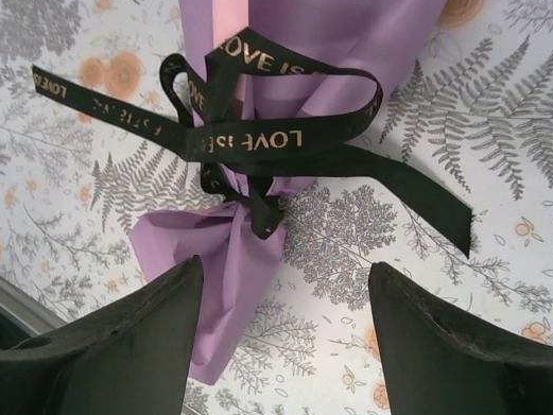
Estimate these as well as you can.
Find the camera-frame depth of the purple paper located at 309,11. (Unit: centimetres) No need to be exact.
approximately 28cm
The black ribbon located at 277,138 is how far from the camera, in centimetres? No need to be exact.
approximately 26cm
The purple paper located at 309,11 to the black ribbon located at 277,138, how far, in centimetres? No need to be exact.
approximately 9cm
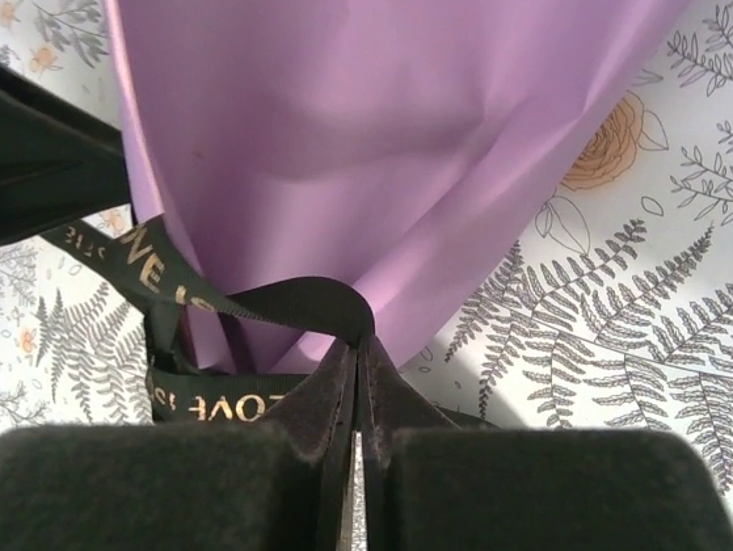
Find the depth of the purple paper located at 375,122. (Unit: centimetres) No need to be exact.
approximately 21cm
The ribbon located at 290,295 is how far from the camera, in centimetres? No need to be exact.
approximately 15cm
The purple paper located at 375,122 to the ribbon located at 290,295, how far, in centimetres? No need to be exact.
approximately 10cm
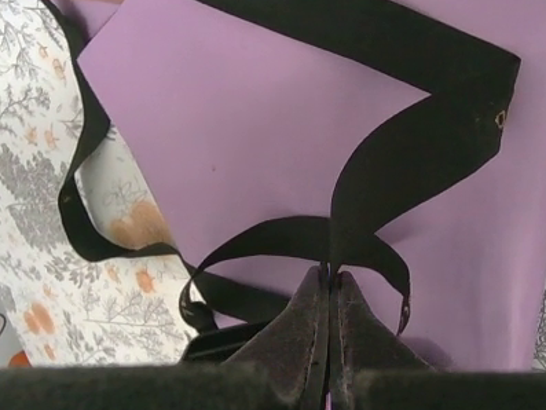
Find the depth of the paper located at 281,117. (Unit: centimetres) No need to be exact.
approximately 25cm
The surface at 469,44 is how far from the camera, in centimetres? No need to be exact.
approximately 19cm
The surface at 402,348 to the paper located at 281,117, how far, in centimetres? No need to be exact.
approximately 18cm
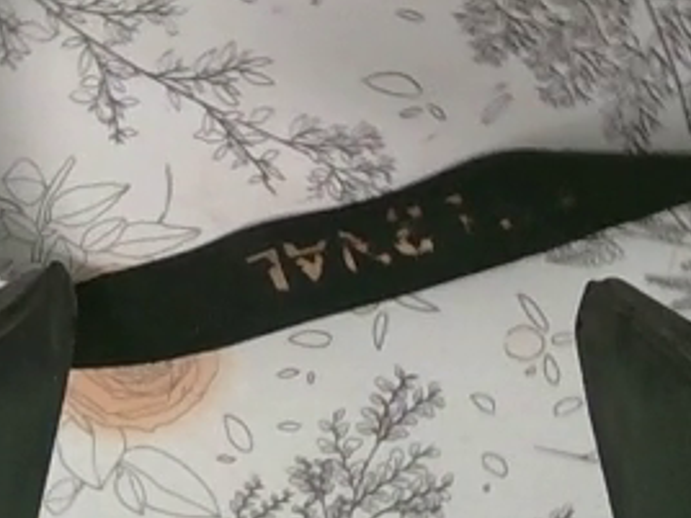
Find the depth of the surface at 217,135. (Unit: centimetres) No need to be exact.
approximately 21cm
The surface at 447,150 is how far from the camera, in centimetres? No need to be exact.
approximately 21cm
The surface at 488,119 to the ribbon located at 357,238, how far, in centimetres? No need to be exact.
approximately 4cm
